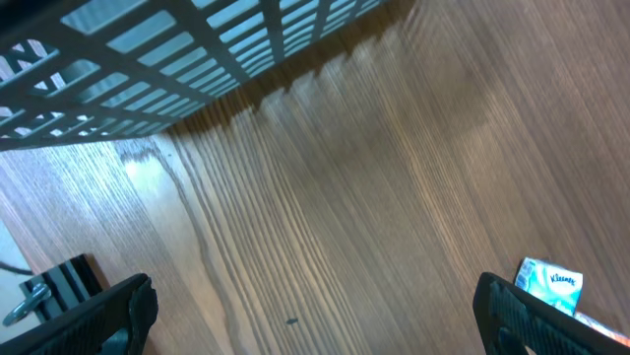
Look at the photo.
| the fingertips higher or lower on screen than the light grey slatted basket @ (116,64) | lower |
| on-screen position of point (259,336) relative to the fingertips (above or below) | below |
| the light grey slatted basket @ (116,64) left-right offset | 8.6 cm to the left |
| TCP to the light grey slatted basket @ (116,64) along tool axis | 7.4 cm |
